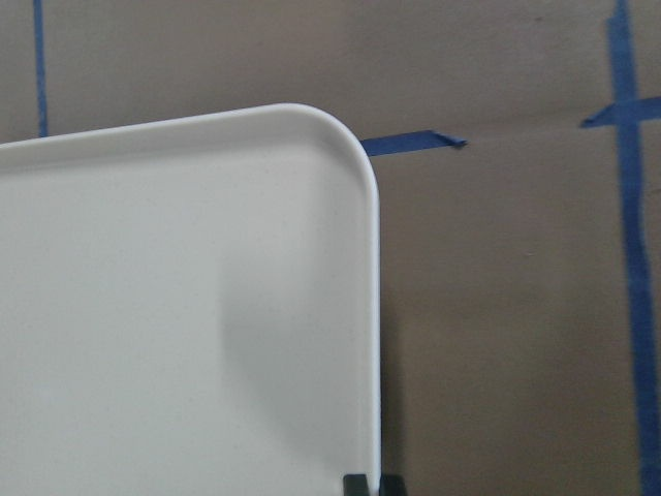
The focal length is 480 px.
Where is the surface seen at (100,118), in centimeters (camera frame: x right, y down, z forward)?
(-17.2, -9.5, 35.5)

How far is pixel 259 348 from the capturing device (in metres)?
0.213

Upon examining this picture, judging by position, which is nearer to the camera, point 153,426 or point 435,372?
point 153,426

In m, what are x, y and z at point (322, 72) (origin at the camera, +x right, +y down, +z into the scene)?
(-0.005, -0.103, 0.283)

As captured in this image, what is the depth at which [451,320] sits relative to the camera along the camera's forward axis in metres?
0.251

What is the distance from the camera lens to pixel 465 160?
250 mm

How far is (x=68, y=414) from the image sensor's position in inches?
8.97

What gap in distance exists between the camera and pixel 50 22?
38.0 cm

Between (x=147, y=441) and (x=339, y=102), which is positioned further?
(x=339, y=102)

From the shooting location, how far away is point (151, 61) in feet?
1.104

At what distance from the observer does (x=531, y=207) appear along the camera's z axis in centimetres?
23.7

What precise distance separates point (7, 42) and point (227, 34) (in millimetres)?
228

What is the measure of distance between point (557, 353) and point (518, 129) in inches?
4.42

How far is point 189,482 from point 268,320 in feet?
0.252

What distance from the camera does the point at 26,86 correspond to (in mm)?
390

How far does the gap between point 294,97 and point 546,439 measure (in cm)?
23.2

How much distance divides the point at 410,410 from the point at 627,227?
0.141 meters

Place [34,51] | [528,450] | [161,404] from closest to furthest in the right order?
1. [161,404]
2. [528,450]
3. [34,51]

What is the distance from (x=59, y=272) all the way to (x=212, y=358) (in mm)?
93

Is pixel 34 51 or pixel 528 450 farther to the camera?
pixel 34 51

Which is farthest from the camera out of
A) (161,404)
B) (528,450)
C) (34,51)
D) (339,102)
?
(34,51)

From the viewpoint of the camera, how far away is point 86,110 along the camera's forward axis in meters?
0.361

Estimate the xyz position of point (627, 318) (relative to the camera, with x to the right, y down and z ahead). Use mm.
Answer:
(137, 33, 220)
